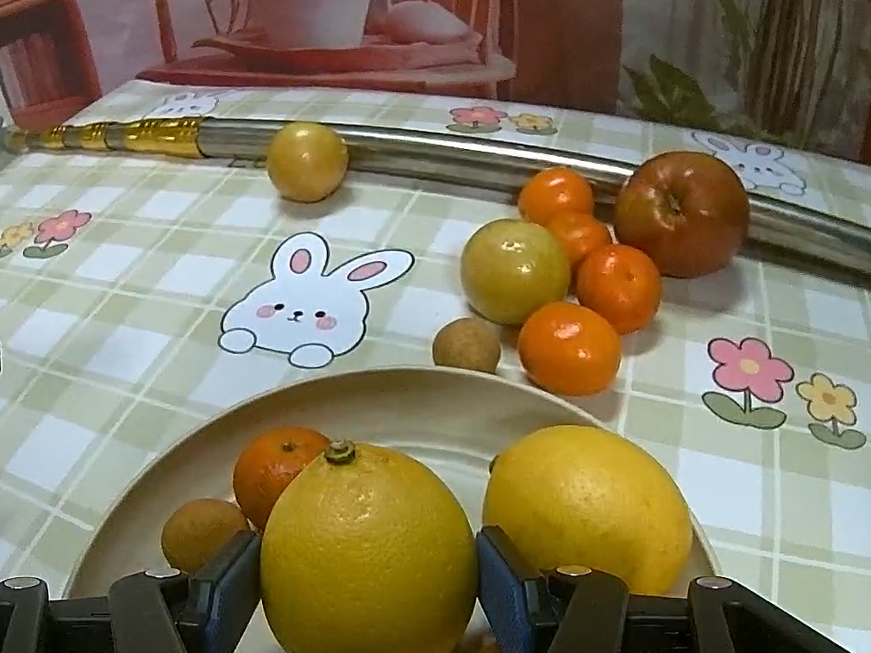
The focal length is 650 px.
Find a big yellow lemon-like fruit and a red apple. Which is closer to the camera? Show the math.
Big yellow lemon-like fruit: at (366, 553), depth ≈ 12.1 cm
Red apple: at (683, 208), depth ≈ 25.4 cm
Comparison: 12.1 < 25.4
Closer: big yellow lemon-like fruit
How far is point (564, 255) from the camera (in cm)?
26.1
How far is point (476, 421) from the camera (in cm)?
22.5
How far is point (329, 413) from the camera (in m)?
0.233
